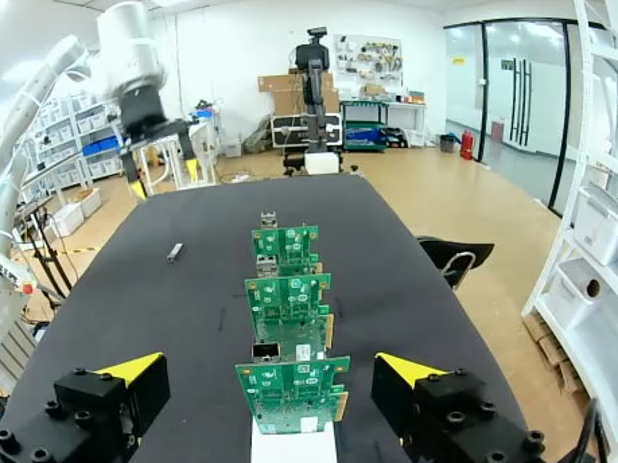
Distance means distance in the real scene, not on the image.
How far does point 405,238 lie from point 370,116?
4.075 m

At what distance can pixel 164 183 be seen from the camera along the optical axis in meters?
3.253

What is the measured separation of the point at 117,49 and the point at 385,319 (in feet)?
1.964

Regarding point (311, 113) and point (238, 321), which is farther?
point (311, 113)

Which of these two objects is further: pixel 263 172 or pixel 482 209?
pixel 263 172

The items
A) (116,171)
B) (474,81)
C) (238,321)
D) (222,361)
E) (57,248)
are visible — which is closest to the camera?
(222,361)

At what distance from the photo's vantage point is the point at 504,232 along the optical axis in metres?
2.047

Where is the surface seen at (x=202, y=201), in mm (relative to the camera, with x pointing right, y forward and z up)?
(-279, 716, 84)

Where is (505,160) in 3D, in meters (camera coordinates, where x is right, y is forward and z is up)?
(2.863, 3.335, 1.093)

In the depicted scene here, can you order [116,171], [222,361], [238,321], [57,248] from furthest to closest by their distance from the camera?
[116,171] → [57,248] → [238,321] → [222,361]

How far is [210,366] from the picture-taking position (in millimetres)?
294

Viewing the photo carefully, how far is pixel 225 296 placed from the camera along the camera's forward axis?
1.332 ft

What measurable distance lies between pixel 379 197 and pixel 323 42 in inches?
155.60

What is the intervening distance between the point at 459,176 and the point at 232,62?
3.424m

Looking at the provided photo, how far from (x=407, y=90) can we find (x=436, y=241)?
407.8 centimetres

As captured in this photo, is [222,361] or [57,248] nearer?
[222,361]

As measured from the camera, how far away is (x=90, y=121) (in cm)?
348.0

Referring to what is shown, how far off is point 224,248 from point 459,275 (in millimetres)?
843

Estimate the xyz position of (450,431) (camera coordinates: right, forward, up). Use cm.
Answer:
(3.9, 5.4, -5.0)

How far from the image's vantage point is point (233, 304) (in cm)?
39.0

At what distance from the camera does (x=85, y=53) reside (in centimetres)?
33.1

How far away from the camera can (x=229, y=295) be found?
16.07 inches

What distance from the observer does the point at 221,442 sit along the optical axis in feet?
0.693
